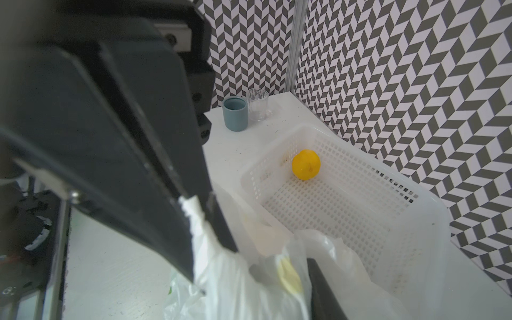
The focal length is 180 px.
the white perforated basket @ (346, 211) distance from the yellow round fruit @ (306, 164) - 15 cm
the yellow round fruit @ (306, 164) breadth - 7 cm
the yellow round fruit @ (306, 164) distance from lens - 45 cm
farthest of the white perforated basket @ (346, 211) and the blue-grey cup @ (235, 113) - The blue-grey cup
